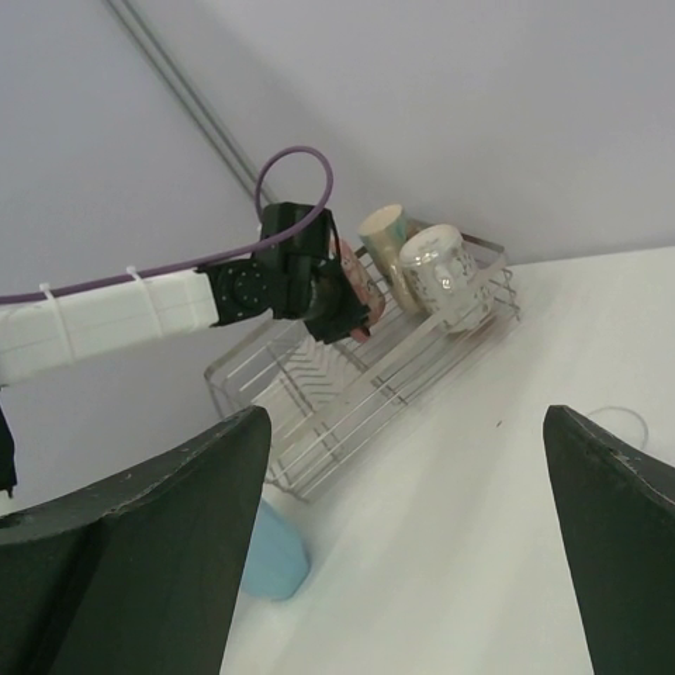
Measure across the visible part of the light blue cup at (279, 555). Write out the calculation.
Actual size: about 7.8 cm
Edges: (270, 598), (287, 521)
Size in the image = sqrt((287 - 270)^2 + (598 - 521)^2) = 79 px
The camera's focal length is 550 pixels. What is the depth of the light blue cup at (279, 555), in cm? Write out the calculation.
Depth = focal length * actual size / size in the image = 550 * 7.8 / 79 = 54.3 cm
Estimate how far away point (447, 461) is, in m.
0.610
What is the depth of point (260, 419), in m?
0.140
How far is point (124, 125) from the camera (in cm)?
82.7
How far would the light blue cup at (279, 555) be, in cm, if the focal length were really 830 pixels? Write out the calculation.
Depth = focal length * actual size / size in the image = 830 * 7.8 / 79 = 81.9 cm
